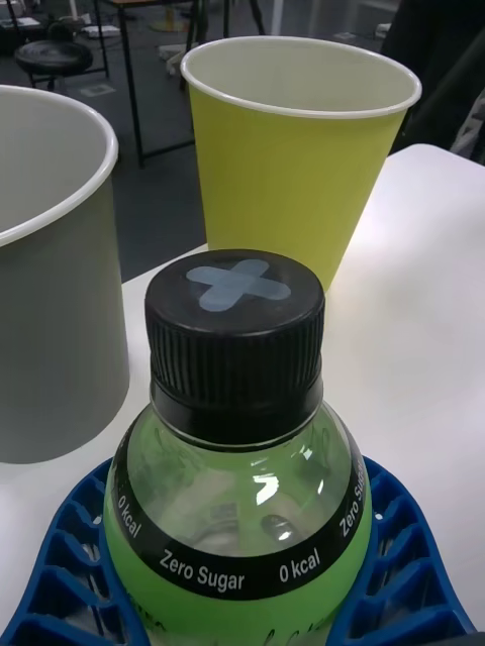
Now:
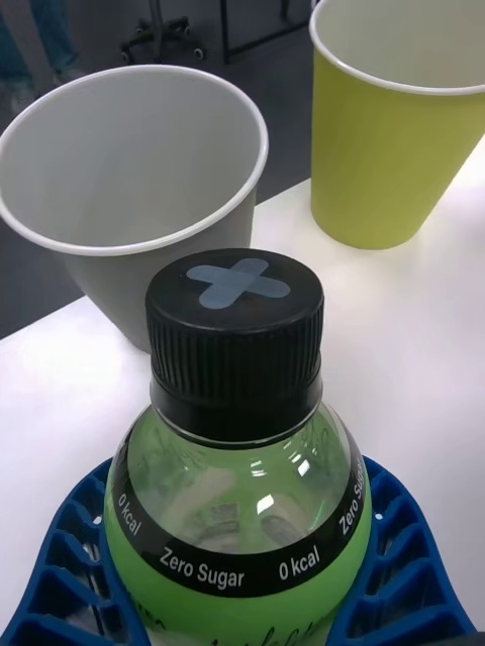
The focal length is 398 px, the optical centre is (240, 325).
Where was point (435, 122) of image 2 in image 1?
[328, 149]
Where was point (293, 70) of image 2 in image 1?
hidden
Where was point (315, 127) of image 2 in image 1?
[207, 175]
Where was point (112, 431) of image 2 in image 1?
out of view
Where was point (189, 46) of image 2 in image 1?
hidden
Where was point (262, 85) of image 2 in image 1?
[176, 182]
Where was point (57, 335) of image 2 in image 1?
out of view
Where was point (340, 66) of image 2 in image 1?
[216, 94]
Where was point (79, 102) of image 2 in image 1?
out of view
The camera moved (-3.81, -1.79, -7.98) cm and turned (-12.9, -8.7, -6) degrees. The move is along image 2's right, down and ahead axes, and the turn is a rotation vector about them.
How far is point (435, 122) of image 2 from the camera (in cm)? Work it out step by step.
In image 1: (328, 149)
Lens distortion: small
With the camera's turn undone = (328, 149) rotated by (12.9, 8.7, 6) degrees = (440, 30)
Disparity in y = 30 - 122 = -92 px
Pixels from centre = 30 - 325 = -295 px
Depth = (focal length · move down - pixels from centre · move ahead) / disparity = (398 · (-1.79) - (-295) · (-7.98)) / (-92) = (-712.42 - 2354.1) / (-92) = -3066.52 / (-92) = 33.3 cm
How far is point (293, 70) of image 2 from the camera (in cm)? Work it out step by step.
In image 1: hidden, so can't triangulate
Estimated depth ≈ 202.4 cm
